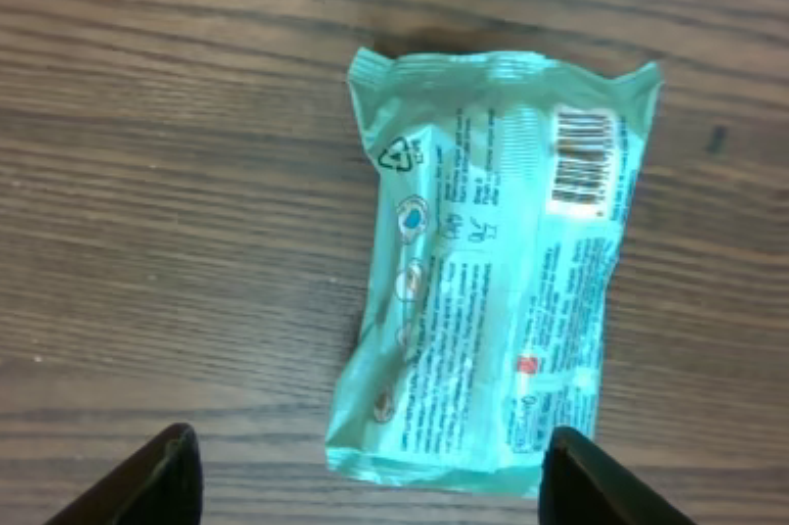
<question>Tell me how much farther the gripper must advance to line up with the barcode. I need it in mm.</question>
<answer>65 mm</answer>
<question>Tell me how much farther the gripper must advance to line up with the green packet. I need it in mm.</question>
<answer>65 mm</answer>
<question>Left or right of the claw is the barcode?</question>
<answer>right</answer>
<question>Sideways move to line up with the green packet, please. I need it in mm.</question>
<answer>right 29 mm</answer>
